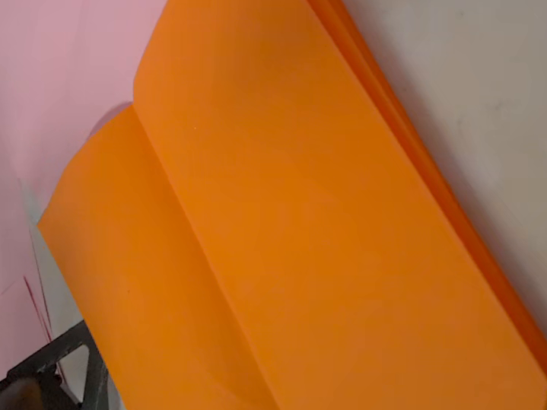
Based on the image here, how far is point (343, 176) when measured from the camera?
12.8 cm

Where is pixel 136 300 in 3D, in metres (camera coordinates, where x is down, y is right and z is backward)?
(0.036, -0.058, -0.226)

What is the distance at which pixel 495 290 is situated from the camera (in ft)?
0.364

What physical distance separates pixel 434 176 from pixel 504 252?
0.069 feet

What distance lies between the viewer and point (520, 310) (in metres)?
0.111

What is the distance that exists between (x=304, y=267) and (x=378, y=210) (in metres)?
0.033

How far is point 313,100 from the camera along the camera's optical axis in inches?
5.02

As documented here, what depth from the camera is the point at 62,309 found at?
1.104ft

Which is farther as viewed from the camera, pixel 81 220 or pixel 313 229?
pixel 81 220

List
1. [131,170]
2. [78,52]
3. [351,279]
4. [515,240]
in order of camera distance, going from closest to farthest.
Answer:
[515,240] < [351,279] < [131,170] < [78,52]

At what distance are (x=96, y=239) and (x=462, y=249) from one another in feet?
0.568

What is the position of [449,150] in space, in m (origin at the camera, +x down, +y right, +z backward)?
(-0.012, 0.040, -0.113)

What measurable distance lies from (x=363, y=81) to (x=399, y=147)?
0.017 m

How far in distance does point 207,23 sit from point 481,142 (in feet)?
0.283

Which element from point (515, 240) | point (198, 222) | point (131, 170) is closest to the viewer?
point (515, 240)

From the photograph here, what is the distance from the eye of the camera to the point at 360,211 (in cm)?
12.7

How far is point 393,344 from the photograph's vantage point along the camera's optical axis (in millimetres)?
132

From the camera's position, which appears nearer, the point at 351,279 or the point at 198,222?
the point at 351,279

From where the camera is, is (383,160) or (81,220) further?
(81,220)

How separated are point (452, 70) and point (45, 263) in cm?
30.0

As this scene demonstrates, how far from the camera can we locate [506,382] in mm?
113

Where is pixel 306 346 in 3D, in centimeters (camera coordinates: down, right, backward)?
(3.8, 1.0, -15.7)

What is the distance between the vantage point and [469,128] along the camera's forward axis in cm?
10.9
